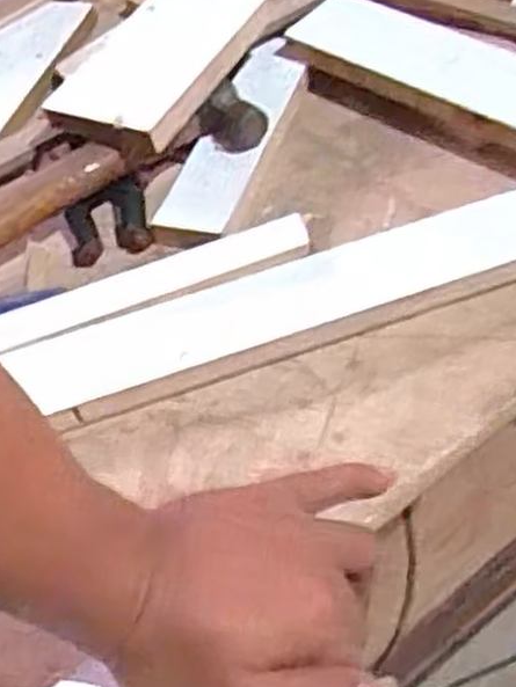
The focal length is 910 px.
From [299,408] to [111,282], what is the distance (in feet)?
0.42

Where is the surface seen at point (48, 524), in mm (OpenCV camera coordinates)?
(-67, 58, 297)

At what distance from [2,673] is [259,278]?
231 millimetres

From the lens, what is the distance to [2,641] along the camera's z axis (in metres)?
0.41

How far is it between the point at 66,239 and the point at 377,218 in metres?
0.19

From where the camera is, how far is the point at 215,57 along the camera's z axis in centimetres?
57.0

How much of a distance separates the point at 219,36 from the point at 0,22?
0.22 meters

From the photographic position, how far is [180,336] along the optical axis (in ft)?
1.63

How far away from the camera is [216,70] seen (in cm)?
56.0

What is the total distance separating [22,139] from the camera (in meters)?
0.60

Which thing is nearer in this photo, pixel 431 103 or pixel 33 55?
pixel 431 103

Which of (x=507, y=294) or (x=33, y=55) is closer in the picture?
(x=507, y=294)

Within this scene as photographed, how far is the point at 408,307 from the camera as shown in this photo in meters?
0.49

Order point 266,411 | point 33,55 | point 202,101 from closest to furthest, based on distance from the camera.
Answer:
point 266,411 < point 202,101 < point 33,55

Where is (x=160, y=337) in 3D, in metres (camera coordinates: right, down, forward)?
(-0.052, -0.004, 0.494)

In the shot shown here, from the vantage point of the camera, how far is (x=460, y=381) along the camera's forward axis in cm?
46.4

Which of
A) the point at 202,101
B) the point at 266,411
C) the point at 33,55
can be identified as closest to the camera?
the point at 266,411

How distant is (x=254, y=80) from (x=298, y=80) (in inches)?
1.25

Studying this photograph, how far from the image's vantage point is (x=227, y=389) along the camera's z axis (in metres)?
0.48

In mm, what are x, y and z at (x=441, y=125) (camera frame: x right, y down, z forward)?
(117, -139, 569)

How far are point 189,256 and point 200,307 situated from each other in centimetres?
2.9

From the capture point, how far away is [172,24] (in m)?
0.60

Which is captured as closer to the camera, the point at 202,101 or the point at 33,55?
the point at 202,101
